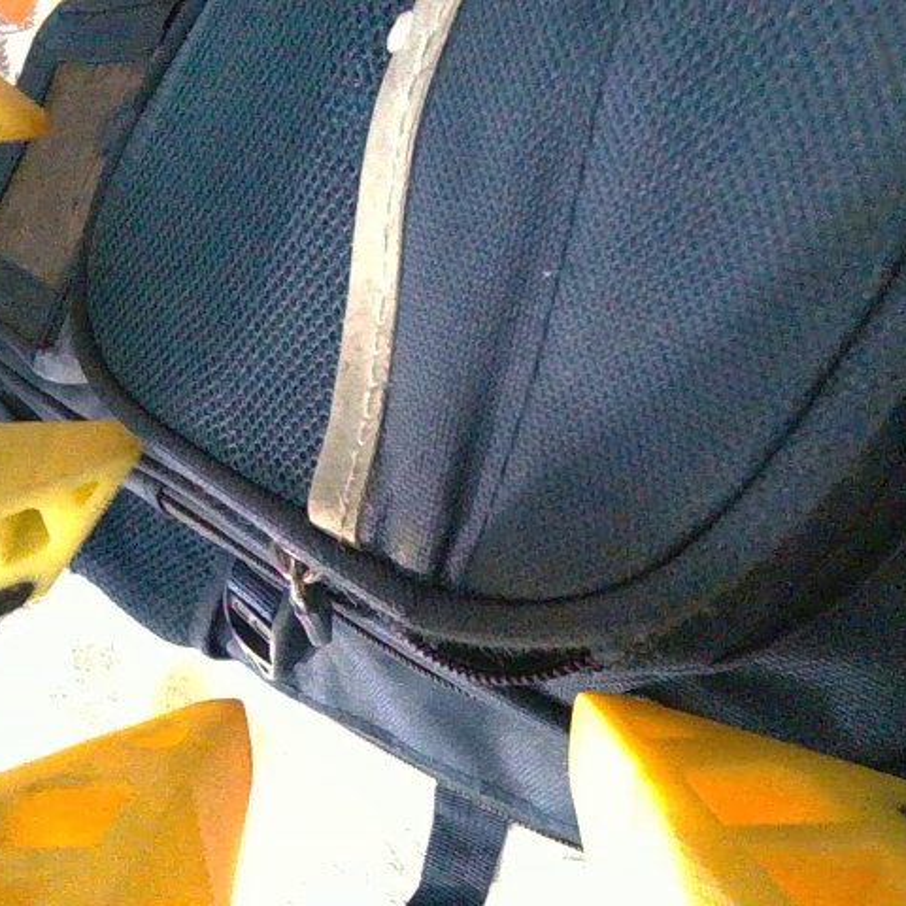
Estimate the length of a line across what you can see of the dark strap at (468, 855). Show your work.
True size ≈ 2.2 cm
Edge pixels: (430, 846), (498, 863)
Size in the image = sqrt((498 - 430)^2 + (863 - 846)^2) = 70 px
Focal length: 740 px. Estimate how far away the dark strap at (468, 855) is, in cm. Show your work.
Distance = focal length * true size / size in the image = 740 * 2.2 / 70 = 23.3 cm
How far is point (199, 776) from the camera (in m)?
0.07
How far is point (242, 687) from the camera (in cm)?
27.9
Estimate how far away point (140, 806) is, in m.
0.07
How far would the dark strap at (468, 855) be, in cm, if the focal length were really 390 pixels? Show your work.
Distance = focal length * true size / size in the image = 390 * 2.2 / 70 = 12.3 cm
